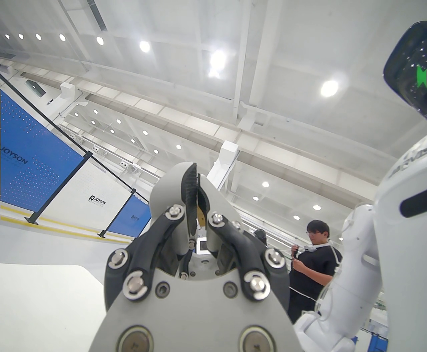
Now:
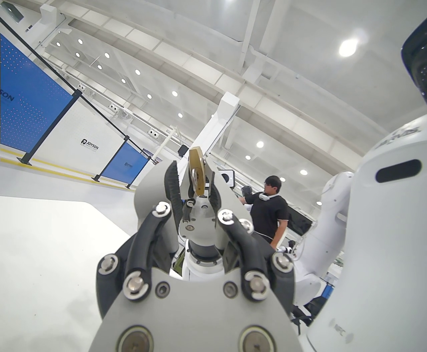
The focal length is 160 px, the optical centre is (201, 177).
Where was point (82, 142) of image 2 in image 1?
[90, 199]
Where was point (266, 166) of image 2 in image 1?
[276, 206]
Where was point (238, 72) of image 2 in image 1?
[233, 123]
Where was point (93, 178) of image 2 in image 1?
[99, 234]
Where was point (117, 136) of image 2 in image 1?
[125, 190]
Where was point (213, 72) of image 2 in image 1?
[211, 126]
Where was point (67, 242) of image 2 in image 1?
[47, 317]
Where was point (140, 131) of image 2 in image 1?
[148, 183]
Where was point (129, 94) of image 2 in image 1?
[138, 151]
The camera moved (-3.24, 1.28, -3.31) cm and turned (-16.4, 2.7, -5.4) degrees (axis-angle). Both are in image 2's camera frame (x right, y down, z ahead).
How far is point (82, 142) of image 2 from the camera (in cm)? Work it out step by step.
Same point in image 1: (90, 199)
Lens distortion: small
Without the rotation = (90, 199) rotated by (16.4, -2.7, 5.4) degrees = (78, 141)
Disparity in x = 78 - 82 = -4 px, too small to triangulate
Estimated depth ≈ 259.1 cm
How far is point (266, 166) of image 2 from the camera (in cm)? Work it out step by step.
Same point in image 1: (276, 206)
Lens distortion: small
Without the rotation = (276, 206) rotated by (16.4, -2.7, 5.4) degrees = (265, 166)
Disparity in x = 265 - 266 = -1 px, too small to triangulate
Estimated depth ≈ 678.9 cm
